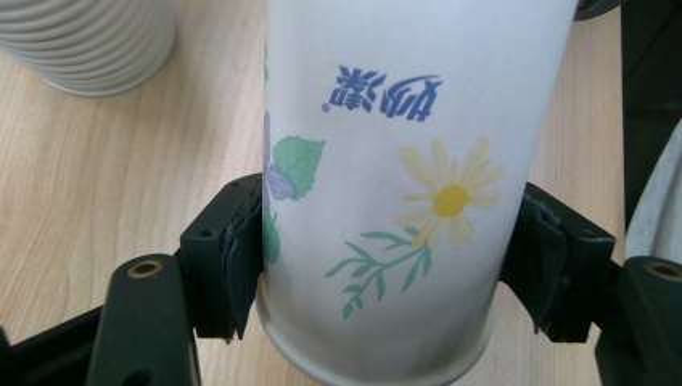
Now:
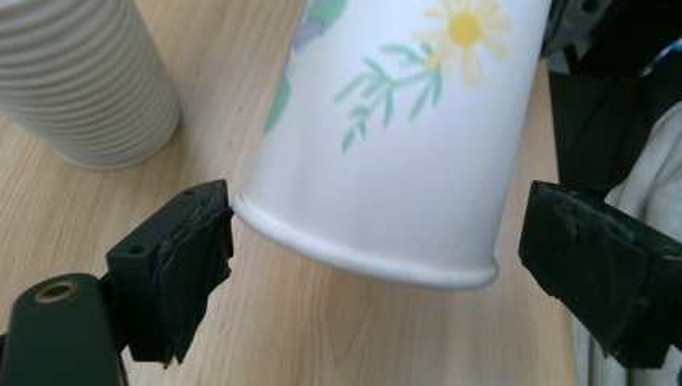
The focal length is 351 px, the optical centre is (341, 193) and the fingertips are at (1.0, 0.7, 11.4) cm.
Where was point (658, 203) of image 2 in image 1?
out of view
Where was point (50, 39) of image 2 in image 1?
out of view
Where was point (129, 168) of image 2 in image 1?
[124, 93]
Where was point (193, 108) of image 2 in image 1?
[191, 21]
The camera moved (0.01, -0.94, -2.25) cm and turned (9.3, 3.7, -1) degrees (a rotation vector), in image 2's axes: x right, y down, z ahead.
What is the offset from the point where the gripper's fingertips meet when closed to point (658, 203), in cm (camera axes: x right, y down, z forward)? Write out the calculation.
In image 1: out of view, so can't triangulate
Depth by eye: about 18.7 cm
Right of the camera: about 17.1 cm
Down from the camera: about 0.5 cm
Offset = (right, down, depth) - fingertips = (17.1, 0.5, 18.7) - (1.0, 0.7, 11.4) = (16.1, -0.2, 7.3) cm
Between the fingers? no
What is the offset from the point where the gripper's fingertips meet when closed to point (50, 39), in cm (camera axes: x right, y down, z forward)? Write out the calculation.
In image 1: out of view, so can't triangulate
Depth by eye: about 11.5 cm
Right of the camera = (x - centre x) * depth / focal length = (50 - 341) * 11.5 / 351 = -9.5 cm
Down from the camera = (y - centre y) * depth / focal length = (39 - 193) * 11.5 / 351 = -5.0 cm
Offset = (right, down, depth) - fingertips = (-9.5, -5.0, 11.5) - (1.0, 0.7, 11.4) = (-10.5, -5.7, 0.1) cm
Between the fingers? no
